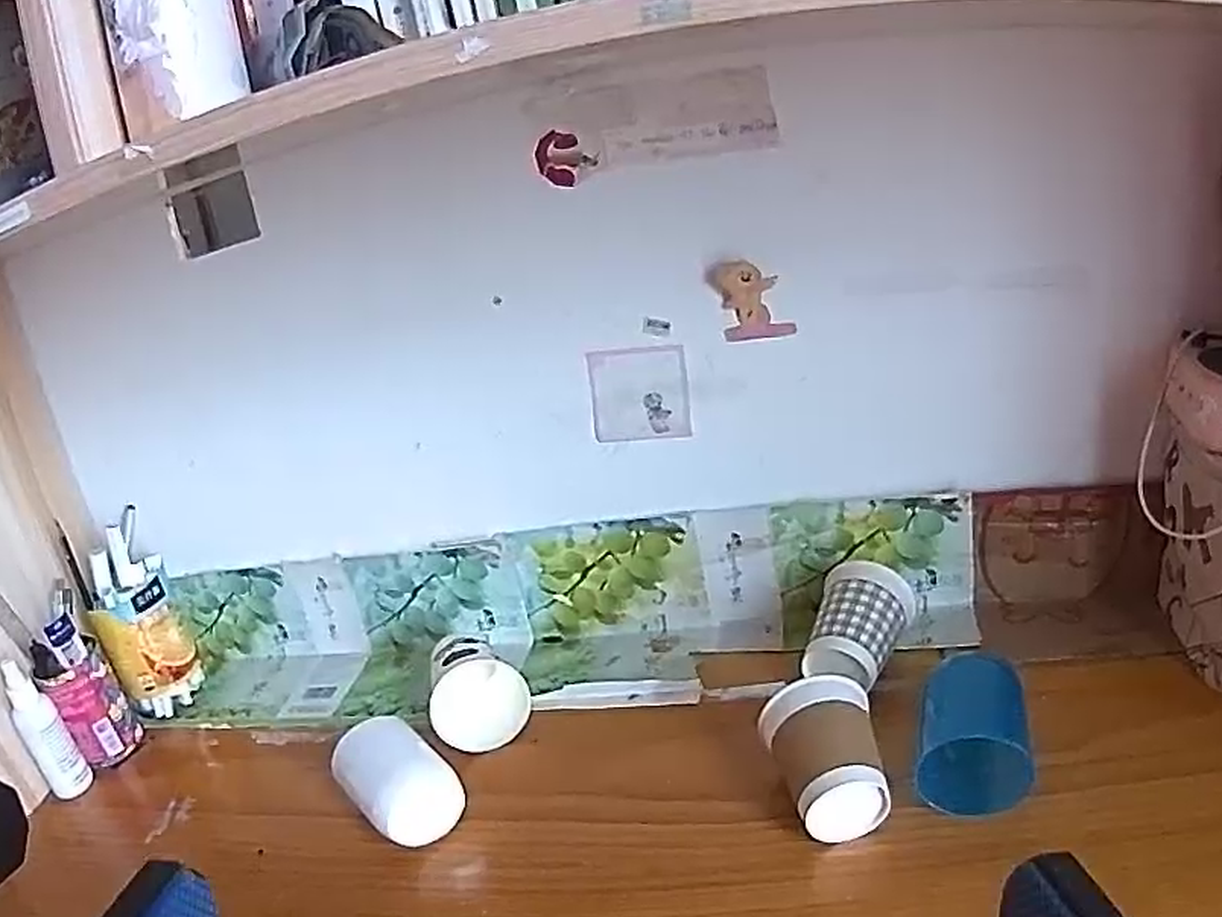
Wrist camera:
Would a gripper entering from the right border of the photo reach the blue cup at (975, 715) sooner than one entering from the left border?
yes
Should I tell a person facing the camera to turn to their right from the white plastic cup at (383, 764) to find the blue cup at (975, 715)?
no
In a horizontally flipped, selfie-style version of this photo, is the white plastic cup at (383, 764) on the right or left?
right
